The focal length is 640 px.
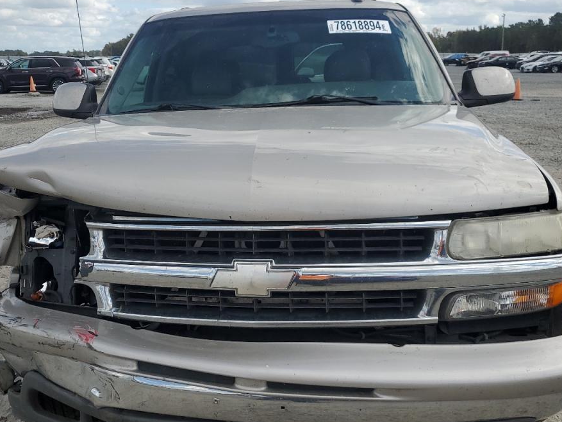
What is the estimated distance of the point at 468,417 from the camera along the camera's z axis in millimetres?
1940

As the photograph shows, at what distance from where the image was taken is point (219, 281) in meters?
1.95

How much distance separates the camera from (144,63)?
361 cm

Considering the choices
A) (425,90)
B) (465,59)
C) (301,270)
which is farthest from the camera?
(465,59)

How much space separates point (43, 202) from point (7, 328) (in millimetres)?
447

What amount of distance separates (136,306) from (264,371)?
52 centimetres

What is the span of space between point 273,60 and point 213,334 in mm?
1811

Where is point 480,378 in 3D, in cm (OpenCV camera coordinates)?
(58, 49, 188)

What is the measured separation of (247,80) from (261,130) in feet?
3.15

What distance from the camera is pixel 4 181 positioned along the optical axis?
2.12 m

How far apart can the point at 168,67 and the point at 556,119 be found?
13715mm

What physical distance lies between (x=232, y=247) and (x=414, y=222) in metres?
0.56

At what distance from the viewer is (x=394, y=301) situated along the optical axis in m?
2.04

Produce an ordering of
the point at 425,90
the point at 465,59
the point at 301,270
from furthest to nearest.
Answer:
the point at 465,59
the point at 425,90
the point at 301,270

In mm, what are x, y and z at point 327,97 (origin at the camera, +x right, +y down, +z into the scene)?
(231, -559, 3184)

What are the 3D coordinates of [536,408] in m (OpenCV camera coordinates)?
(0.78, 0.60, 1.97)

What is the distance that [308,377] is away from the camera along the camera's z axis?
73.4 inches

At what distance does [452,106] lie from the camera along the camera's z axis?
3.23 meters

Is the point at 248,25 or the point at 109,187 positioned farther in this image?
the point at 248,25

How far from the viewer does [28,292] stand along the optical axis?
7.39 feet

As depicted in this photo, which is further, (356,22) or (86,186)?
(356,22)

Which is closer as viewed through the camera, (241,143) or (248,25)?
(241,143)

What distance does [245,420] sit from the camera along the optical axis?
6.27 ft
